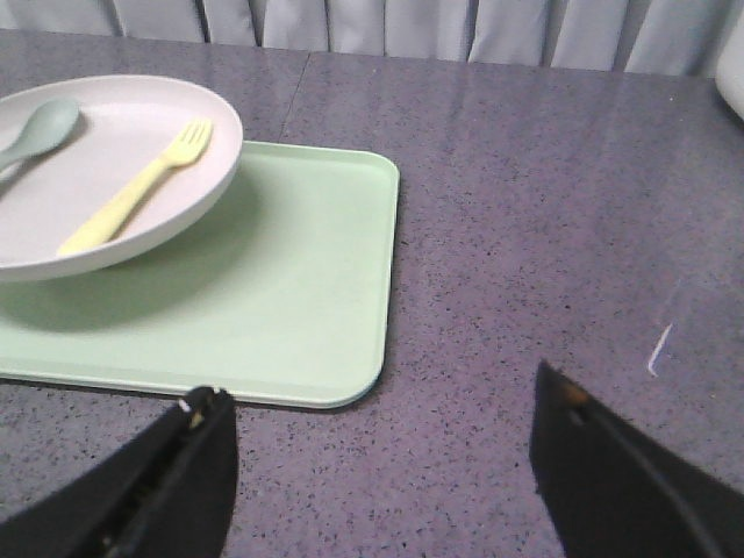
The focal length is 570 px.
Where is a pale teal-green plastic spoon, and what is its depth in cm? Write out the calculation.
Location: (50, 124)
Edge pixels: (25, 123), (51, 149)
Apparent size = sqrt((51 - 25)^2 + (149 - 123)^2) = 37 px
Actual size ≈ 2.9 cm
Depth = focal length * actual size / apparent size = 570 * 2.9 / 37 = 44.7 cm
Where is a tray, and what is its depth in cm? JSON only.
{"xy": [262, 305], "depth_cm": 37.7}
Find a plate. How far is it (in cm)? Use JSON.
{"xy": [133, 115], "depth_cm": 47.9}
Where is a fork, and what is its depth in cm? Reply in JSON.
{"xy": [184, 150], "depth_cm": 45.0}
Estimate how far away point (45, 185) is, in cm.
44.4
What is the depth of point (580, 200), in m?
0.484
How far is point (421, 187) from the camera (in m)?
0.489
